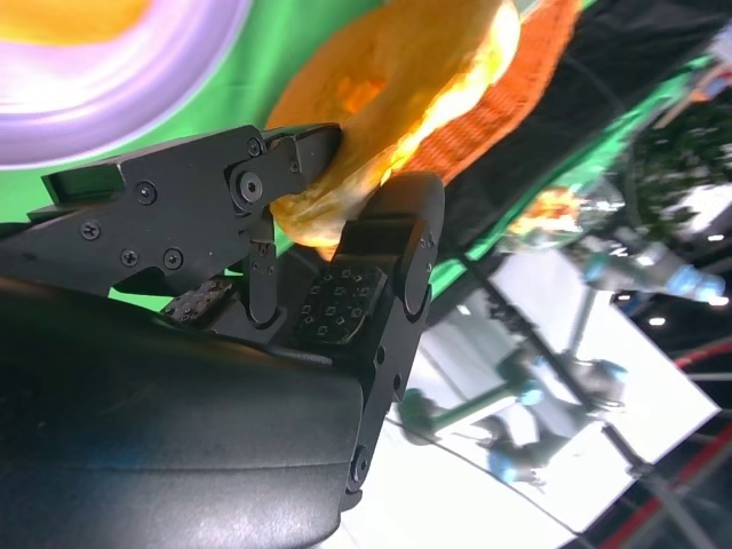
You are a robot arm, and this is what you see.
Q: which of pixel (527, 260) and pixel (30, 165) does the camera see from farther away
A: Checking pixel (527, 260) against pixel (30, 165), the farther from the camera turns out to be pixel (527, 260).
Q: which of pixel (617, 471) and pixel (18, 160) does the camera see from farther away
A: Checking pixel (617, 471) against pixel (18, 160), the farther from the camera turns out to be pixel (617, 471).
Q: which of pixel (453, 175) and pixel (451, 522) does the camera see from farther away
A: Checking pixel (453, 175) against pixel (451, 522), the farther from the camera turns out to be pixel (451, 522).
